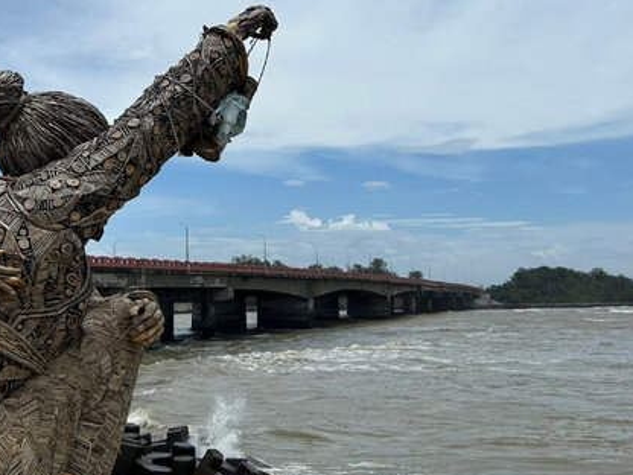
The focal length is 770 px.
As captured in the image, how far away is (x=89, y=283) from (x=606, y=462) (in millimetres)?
10164

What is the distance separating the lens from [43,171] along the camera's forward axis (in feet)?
11.4

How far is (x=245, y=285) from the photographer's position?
44.5 m

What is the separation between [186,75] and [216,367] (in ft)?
75.8

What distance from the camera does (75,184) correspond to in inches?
134

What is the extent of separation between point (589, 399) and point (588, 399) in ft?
0.11

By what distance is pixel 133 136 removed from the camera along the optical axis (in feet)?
11.6

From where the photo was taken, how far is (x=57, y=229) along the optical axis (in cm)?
335

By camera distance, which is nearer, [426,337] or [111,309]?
[111,309]

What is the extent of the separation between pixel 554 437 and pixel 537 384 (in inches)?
292

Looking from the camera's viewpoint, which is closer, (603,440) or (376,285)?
(603,440)

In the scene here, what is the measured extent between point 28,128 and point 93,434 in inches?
58.3

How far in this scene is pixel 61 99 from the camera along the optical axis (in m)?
3.71

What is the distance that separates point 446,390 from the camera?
1960 centimetres

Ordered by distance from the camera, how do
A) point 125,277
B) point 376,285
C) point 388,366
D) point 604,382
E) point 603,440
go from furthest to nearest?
1. point 376,285
2. point 125,277
3. point 388,366
4. point 604,382
5. point 603,440

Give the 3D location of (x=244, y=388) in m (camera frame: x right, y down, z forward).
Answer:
(-1.90, 3.90, 20.14)

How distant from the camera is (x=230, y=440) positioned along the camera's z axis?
510 inches

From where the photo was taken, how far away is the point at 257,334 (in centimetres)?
5031

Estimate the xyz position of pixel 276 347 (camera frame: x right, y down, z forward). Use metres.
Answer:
(-1.93, 5.12, 36.35)

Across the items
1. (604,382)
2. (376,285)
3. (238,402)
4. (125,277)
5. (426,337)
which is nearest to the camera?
(238,402)

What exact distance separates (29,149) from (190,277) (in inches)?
1401

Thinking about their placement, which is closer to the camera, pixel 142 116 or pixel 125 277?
pixel 142 116

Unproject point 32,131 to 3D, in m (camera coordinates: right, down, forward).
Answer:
(-1.38, -0.51, 3.64)
